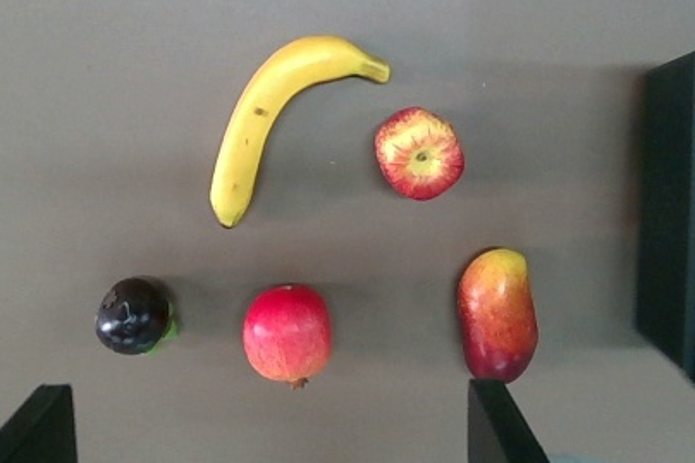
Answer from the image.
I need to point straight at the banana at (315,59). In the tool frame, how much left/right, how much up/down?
7 mm to the right, 96 mm up
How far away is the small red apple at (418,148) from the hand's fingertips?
369 mm
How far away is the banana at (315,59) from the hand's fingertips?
388 mm
